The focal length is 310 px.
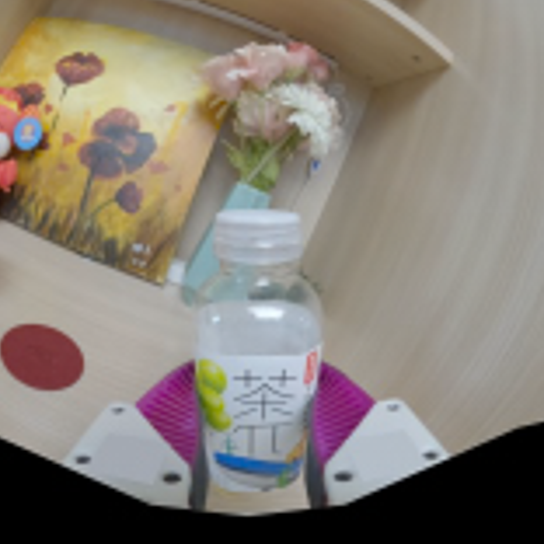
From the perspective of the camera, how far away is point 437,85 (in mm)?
328

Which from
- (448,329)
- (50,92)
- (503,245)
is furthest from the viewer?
(50,92)

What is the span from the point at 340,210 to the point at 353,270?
0.143m

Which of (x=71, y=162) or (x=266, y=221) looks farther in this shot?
(x=71, y=162)

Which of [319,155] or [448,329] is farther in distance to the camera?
[319,155]

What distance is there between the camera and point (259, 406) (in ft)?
0.378

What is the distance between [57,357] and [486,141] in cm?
48.2

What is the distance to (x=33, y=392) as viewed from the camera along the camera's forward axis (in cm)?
17.5

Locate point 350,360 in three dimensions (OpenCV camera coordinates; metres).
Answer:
(0.100, 0.114, 0.369)

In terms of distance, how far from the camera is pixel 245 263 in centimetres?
11.8

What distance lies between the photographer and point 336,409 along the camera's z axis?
0.111m

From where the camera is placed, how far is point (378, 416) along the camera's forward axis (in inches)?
3.83

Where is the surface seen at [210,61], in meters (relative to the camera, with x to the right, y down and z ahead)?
(-0.077, -0.279, 0.330)

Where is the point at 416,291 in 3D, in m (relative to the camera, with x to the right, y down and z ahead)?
(0.156, 0.024, 0.303)

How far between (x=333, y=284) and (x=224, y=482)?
0.376 meters

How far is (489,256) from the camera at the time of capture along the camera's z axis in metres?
0.221

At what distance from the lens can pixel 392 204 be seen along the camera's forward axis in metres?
0.389

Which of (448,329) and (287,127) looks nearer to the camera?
(448,329)

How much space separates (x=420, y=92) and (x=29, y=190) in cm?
65.3

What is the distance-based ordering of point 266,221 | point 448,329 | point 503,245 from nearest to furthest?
1. point 266,221
2. point 503,245
3. point 448,329

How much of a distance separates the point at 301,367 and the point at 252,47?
0.381 meters

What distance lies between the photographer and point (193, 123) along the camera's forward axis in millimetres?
433

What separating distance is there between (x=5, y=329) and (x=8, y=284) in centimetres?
8.9
